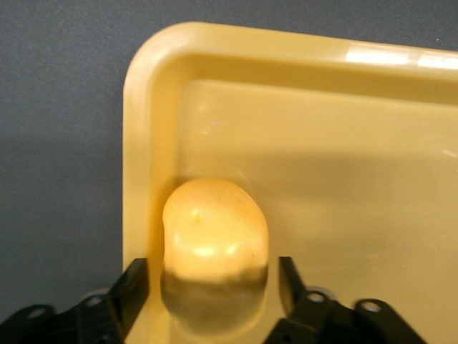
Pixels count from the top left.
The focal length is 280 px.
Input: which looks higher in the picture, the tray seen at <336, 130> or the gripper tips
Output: the tray seen at <336, 130>
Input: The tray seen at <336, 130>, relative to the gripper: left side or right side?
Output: right
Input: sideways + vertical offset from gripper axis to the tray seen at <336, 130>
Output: 0.077 m right, 0.089 m up
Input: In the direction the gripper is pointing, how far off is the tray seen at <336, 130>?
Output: 0.020 m
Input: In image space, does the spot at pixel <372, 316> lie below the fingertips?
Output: yes
